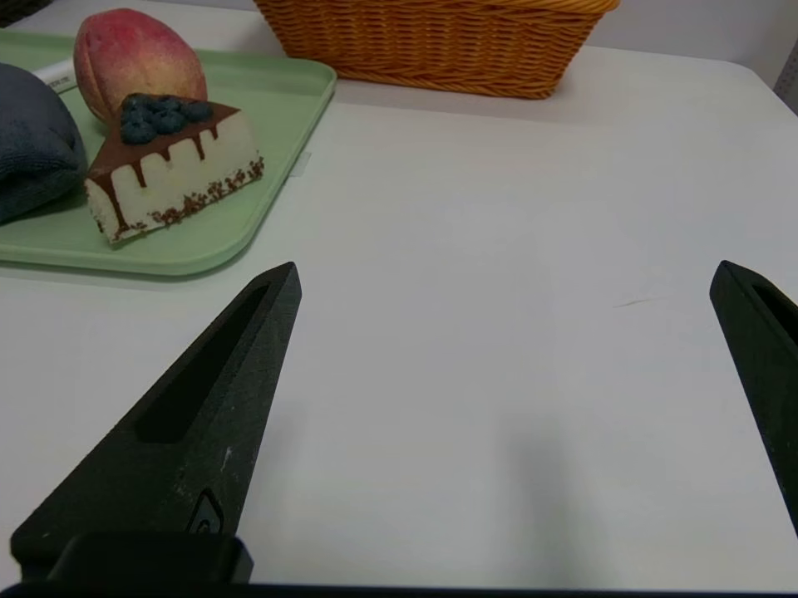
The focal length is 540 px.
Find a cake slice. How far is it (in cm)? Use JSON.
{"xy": [181, 159], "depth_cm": 27.1}
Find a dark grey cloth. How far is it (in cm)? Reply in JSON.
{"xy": [15, 159], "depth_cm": 24.9}
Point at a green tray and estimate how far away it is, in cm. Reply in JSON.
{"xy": [281, 88], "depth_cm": 40.8}
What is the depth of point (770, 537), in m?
0.187
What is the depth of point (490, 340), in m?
0.244
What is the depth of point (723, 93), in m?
0.497
